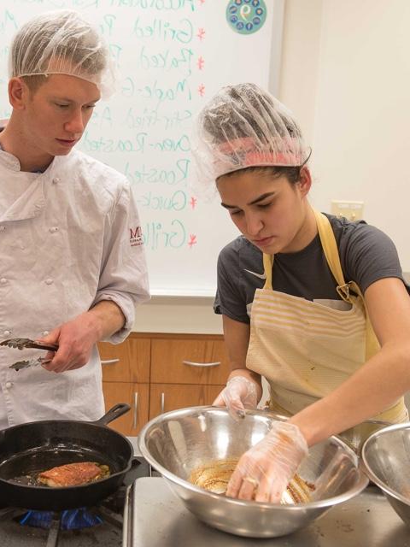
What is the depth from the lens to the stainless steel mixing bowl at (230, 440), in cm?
91.2
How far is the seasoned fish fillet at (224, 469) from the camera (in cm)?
95.3
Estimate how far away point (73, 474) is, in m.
0.96
